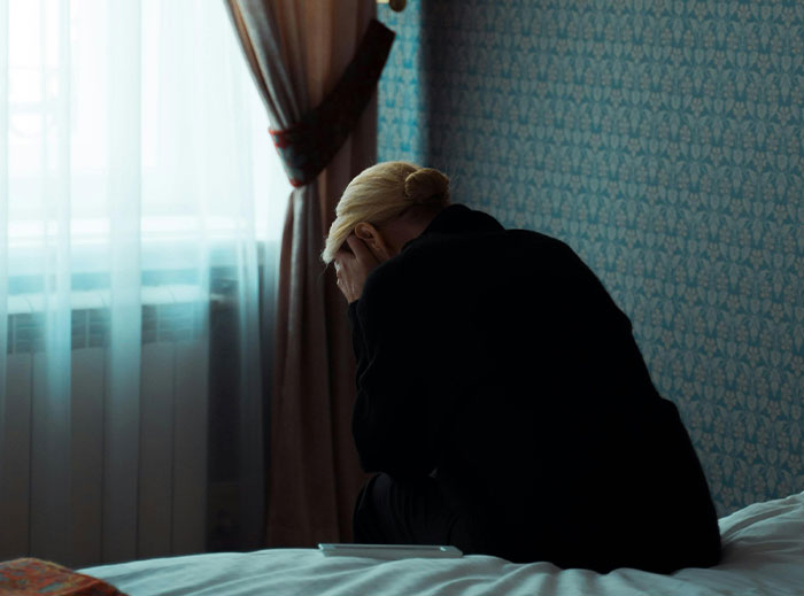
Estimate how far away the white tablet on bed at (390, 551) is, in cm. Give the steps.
Endpoints: (318, 550), (462, 553)
True span: about 19.9 cm
Span in the image = sqrt((462 - 318)^2 + (553 - 550)^2) = 144 px
Focal length: about 2120 px
Distance from the camera = focal length * true span / span in the image = 2120 * 19.9 / 144 = 293.0 cm
